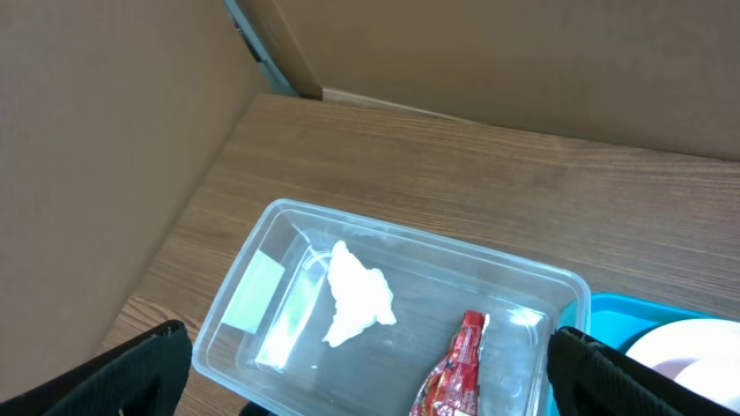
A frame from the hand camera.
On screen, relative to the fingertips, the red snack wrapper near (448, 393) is lower.
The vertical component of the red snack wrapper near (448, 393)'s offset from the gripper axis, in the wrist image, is 24cm down.
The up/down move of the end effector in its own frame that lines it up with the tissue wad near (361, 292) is 18cm down.
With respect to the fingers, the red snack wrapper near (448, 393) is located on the right.
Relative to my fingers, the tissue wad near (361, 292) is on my left.
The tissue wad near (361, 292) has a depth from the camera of 39cm.
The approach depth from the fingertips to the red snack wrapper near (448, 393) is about 17cm.
